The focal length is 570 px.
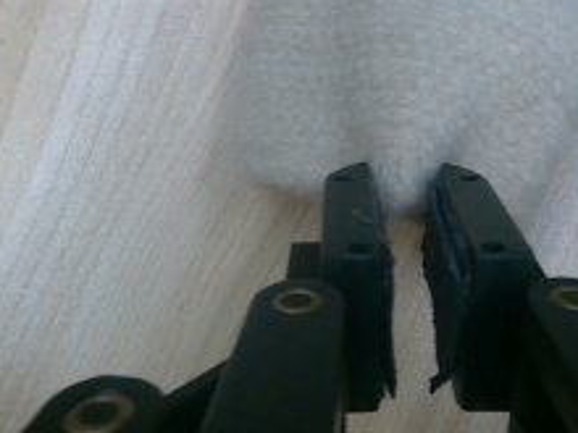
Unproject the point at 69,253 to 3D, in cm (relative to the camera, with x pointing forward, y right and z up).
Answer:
(13.9, -5.0, -0.9)

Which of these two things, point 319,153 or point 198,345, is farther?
point 198,345

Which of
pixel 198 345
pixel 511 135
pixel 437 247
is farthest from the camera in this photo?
pixel 198 345

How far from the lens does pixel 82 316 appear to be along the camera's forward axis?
13.7 cm

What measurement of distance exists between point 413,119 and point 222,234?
0.06 metres

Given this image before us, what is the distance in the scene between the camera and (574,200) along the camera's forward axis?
129mm

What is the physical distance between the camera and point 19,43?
14.6 cm

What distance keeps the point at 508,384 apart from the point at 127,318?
0.292ft

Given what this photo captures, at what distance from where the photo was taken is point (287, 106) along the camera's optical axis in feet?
0.39

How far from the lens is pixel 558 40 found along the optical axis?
109 millimetres

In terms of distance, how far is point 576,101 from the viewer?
12.4 cm

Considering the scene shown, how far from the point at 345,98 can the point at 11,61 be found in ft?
0.28

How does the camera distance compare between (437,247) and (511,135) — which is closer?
(437,247)

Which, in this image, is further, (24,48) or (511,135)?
(24,48)

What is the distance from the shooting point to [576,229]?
0.13m

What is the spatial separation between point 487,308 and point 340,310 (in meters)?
0.02

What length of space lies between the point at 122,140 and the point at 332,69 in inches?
2.27

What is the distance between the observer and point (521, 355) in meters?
0.07

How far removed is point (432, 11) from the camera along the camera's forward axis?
10.2 centimetres

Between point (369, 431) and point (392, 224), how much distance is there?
0.156ft

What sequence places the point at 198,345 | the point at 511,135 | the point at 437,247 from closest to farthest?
1. the point at 437,247
2. the point at 511,135
3. the point at 198,345

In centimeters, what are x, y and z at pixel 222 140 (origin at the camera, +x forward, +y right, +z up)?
(13.9, -1.5, 1.8)

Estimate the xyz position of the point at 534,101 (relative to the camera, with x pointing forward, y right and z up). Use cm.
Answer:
(11.0, 5.0, 2.3)
